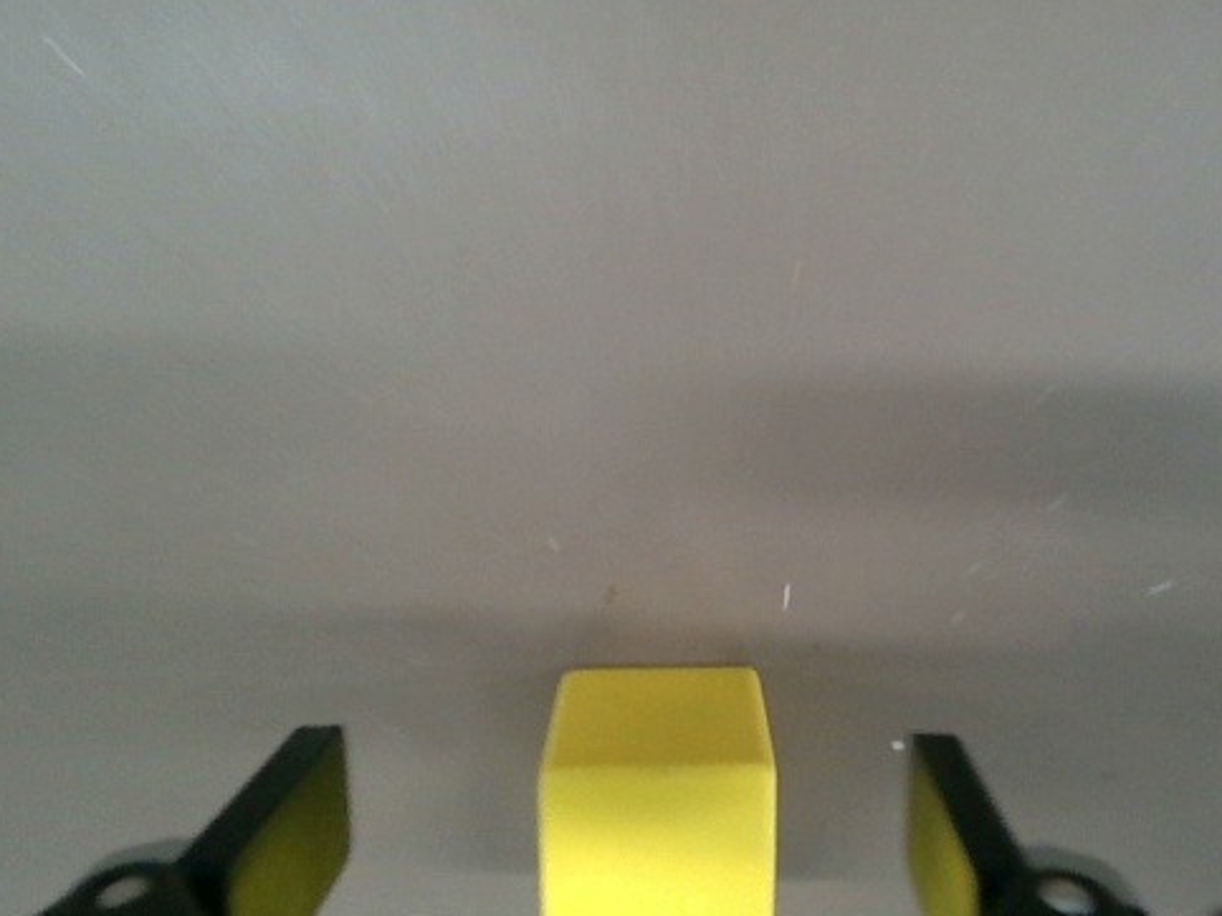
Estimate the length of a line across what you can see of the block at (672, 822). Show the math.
Actual size ≈ 4.9 cm
Edges: (537, 822), (777, 822)
Size in pixels = 777 - 537 = 240 px
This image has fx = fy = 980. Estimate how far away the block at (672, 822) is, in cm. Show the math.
Depth = focal length · actual size / size in pixels = 980 · 4.9 / 240 = 20.0 cm
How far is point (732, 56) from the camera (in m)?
0.220
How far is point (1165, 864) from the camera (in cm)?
25.5
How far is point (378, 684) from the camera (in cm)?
24.8
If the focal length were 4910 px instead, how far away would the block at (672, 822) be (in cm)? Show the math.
Depth = focal length · actual size / size in pixels = 4910 · 4.9 / 240 = 100.2 cm
